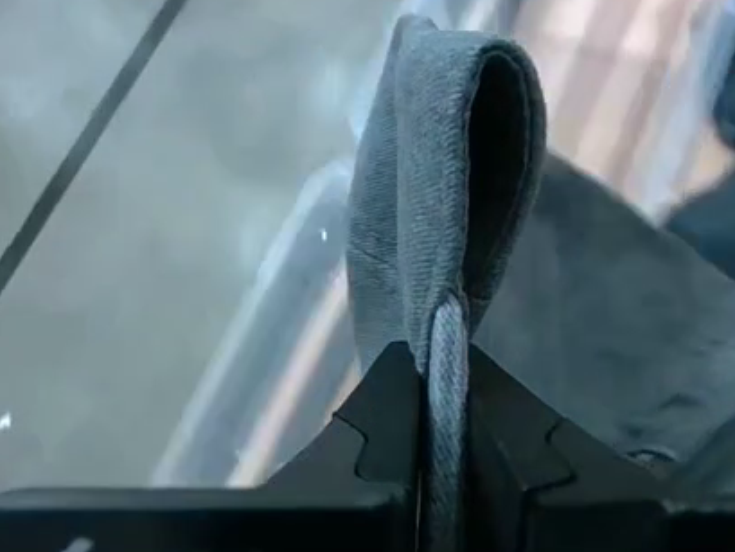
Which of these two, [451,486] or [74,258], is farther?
[74,258]

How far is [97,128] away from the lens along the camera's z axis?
5.762 ft

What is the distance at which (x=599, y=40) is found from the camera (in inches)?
19.66

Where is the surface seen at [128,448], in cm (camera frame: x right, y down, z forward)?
(-57.3, 41.4, 141.1)

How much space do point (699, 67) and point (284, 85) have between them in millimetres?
1329

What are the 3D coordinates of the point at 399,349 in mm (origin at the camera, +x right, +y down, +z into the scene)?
(6, 13, 100)

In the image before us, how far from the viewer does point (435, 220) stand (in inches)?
3.79

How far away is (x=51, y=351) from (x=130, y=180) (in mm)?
509

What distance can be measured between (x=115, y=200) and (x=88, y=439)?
650 mm

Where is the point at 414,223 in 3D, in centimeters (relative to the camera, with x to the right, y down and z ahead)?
(0.8, -0.9, 10.2)

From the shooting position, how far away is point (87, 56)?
1864mm

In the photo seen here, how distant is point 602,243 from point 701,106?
0.341m

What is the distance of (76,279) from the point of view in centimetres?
160.6

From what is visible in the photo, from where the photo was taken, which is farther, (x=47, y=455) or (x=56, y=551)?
(x=47, y=455)

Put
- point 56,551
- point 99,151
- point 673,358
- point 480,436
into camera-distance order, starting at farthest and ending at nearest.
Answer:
1. point 99,151
2. point 673,358
3. point 480,436
4. point 56,551

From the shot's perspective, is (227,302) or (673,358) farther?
(227,302)

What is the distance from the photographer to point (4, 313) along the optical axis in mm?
1630

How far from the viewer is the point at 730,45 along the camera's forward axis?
454mm

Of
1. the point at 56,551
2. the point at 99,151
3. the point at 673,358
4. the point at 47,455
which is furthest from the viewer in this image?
the point at 99,151

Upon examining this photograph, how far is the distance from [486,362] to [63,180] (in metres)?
1.890

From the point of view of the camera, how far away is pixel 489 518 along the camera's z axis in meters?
0.072

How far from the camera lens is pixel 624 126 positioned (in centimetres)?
46.9

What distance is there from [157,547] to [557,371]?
0.579ft
